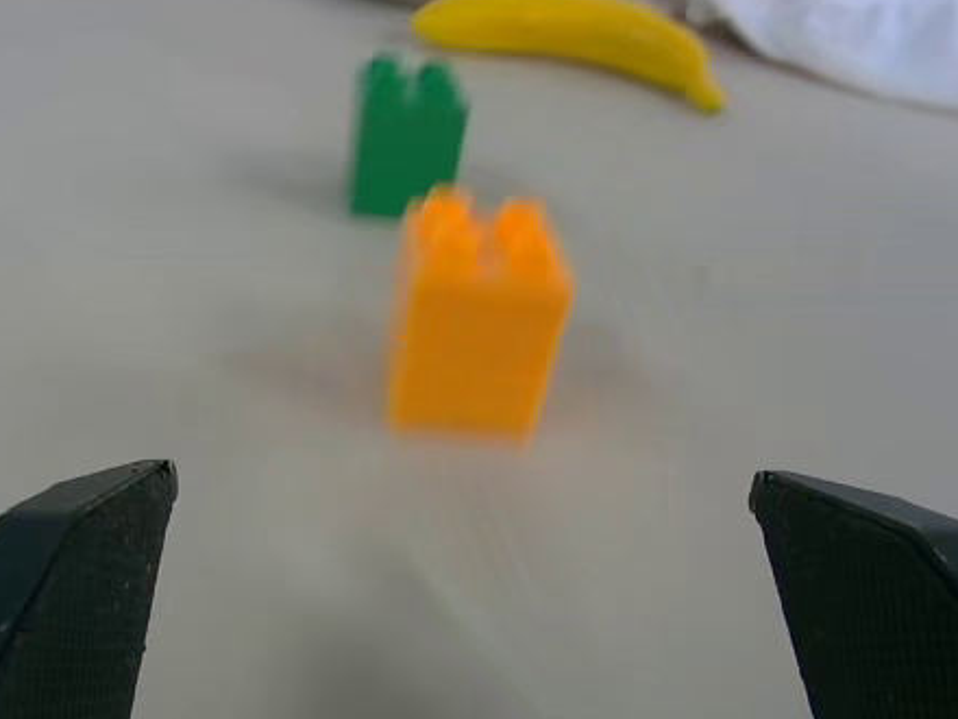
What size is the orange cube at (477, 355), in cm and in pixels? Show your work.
True size: about 5.2 cm
Edge pixels: (469, 435), (493, 212)
Size in pixels = sqrt((493 - 469)^2 + (435 - 212)^2) = 224 px
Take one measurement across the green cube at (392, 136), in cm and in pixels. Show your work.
True size: about 3.4 cm
Edge pixels: (354, 134), (463, 142)
Size in pixels = sqrt((463 - 354)^2 + (142 - 134)^2) = 109 px
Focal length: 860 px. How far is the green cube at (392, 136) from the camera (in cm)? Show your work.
Depth = focal length * true size / size in pixels = 860 * 3.4 / 109 = 26.8 cm
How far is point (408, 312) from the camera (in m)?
0.182
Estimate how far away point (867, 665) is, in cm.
7.8
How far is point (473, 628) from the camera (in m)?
0.154
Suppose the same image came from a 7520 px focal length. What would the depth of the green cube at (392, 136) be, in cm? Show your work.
Depth = focal length * true size / size in pixels = 7520 * 3.4 / 109 = 234.6 cm
